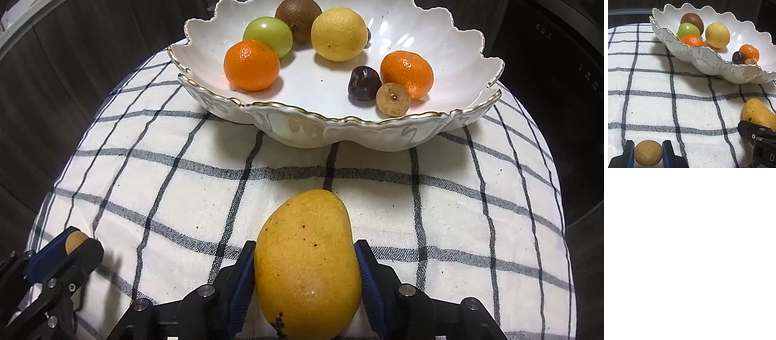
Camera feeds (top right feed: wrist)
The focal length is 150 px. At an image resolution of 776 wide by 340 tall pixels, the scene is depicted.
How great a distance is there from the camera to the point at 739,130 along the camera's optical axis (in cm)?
17.6

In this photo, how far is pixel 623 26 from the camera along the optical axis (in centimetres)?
35.4

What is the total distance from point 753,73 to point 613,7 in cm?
78.1

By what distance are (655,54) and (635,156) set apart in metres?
0.206

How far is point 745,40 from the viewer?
1.193 feet

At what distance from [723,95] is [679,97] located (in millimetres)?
70

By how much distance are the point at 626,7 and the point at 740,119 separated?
2.544 feet

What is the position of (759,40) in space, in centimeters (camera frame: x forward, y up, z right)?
(34.1, 11.4, 17.9)

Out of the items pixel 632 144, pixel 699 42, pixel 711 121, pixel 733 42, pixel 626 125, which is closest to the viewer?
pixel 632 144

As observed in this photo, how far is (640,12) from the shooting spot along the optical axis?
0.707m

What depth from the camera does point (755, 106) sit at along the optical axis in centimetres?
17.9

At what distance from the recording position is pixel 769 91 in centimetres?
26.9

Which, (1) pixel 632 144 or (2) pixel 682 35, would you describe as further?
(2) pixel 682 35

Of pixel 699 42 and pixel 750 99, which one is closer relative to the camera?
pixel 750 99

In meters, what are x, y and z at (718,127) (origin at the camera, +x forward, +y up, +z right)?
(0.177, -0.052, 0.035)

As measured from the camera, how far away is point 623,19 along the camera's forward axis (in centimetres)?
70.9

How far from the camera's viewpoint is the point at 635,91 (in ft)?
0.613

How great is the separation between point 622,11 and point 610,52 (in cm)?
58.5

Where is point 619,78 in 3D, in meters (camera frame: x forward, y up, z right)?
(0.197, 0.010, -0.105)

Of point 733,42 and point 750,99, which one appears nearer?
point 750,99

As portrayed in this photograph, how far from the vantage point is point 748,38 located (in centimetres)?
36.3

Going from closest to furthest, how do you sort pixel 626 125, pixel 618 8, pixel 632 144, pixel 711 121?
1. pixel 632 144
2. pixel 626 125
3. pixel 711 121
4. pixel 618 8

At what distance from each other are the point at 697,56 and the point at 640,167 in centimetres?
14.5
